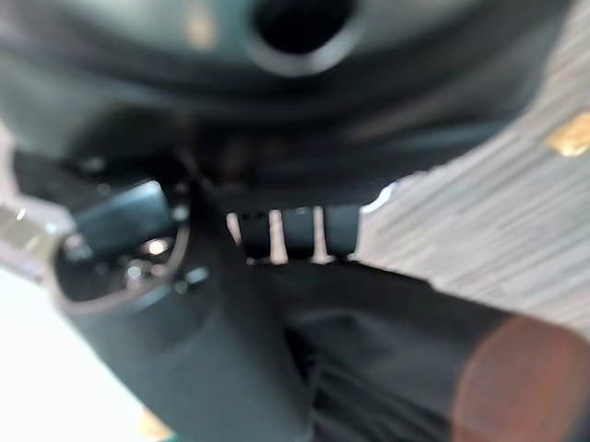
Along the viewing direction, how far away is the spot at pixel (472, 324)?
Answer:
approx. 8 cm
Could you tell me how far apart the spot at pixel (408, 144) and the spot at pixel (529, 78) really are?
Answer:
approx. 3 cm
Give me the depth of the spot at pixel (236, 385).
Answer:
approx. 7 cm
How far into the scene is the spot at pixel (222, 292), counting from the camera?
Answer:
approx. 6 cm
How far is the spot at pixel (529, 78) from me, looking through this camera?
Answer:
approx. 6 cm
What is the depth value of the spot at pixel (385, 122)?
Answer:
approx. 6 cm
